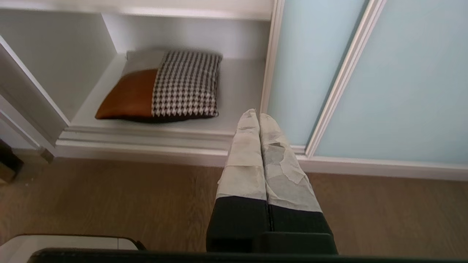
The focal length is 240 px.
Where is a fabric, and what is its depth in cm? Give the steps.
Location: (185, 83)
Opposite edges: (154, 83), (217, 88)
Span in the image = √((217 − 154)² + (88 − 83)²) = 63 px
Real span ≈ 23.7 cm
Depth = focal length × real span / span in the image = 240 × 23.7 / 63 = 90.3 cm
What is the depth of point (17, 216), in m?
0.772
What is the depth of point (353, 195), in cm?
86.1
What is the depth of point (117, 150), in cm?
87.7
